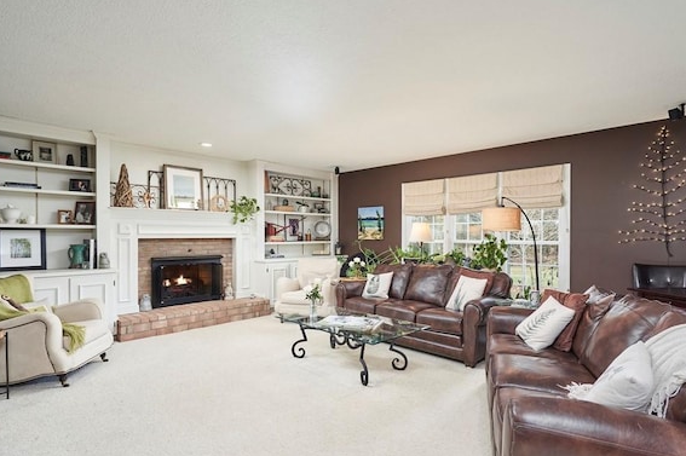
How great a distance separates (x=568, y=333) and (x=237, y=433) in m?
2.42

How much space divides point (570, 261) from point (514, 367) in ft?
10.5

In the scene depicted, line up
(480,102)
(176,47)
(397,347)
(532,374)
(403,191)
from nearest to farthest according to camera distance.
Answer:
1. (532,374)
2. (176,47)
3. (480,102)
4. (397,347)
5. (403,191)

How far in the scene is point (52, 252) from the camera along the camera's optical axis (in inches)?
196

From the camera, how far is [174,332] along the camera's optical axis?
5157 mm

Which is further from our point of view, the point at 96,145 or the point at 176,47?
the point at 96,145

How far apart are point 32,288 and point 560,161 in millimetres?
6251

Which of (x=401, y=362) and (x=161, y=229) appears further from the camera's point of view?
(x=161, y=229)

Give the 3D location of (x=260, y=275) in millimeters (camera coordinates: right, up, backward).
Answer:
(-1397, -810, -6575)

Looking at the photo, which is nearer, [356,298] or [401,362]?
[401,362]

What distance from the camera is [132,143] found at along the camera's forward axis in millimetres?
5508

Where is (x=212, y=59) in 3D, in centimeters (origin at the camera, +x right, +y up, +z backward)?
(-95, 122, -284)

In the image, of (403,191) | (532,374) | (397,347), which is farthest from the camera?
(403,191)

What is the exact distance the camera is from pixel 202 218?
20.0ft

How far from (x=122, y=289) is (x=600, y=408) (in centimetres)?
562

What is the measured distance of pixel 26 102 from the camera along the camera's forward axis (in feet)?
12.6

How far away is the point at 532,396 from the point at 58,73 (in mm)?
3909

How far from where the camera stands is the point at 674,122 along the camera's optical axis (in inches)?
159

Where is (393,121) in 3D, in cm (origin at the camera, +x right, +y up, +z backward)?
(58, 119, -430)

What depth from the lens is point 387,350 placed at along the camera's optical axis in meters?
4.21

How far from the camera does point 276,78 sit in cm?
315

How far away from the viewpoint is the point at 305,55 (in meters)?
2.72

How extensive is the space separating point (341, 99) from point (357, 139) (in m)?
1.56
